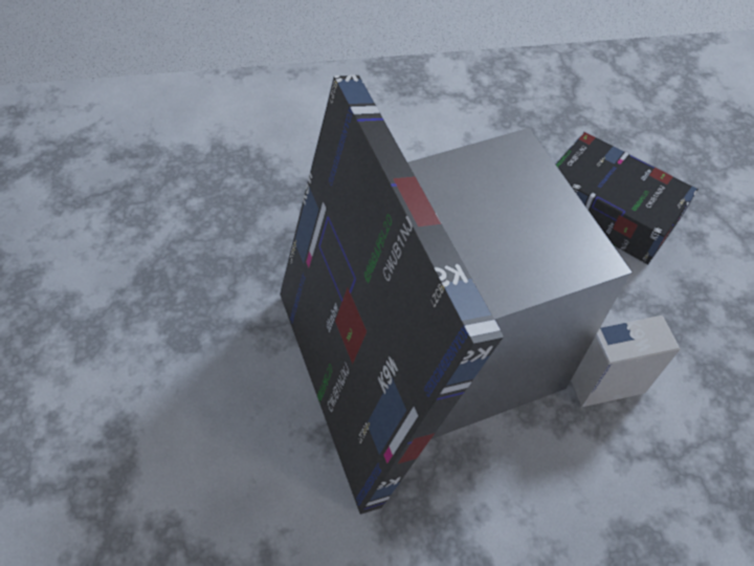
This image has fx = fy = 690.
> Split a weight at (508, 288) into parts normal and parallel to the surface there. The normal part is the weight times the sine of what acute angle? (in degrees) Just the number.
90
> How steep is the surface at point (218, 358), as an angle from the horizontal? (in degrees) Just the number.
0
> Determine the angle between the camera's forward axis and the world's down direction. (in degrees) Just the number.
33
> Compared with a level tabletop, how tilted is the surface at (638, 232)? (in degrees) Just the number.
90
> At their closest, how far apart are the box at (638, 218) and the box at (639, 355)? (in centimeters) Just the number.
7.7
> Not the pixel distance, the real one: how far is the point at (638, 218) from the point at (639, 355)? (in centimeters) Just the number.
11.9
